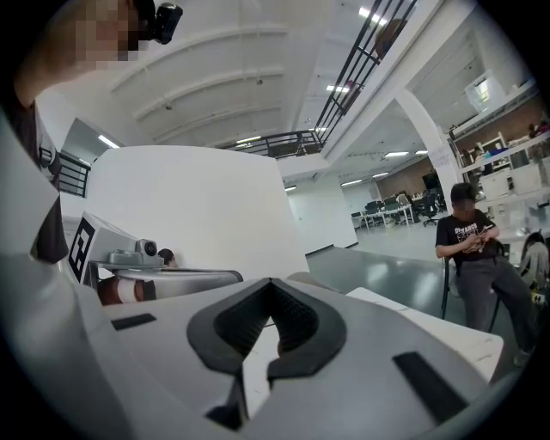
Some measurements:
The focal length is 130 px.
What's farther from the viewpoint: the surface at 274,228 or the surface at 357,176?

surface at 357,176

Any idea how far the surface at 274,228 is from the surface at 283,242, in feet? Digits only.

0.6

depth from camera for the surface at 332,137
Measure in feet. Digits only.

8.4

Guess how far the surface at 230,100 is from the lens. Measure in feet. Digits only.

12.4

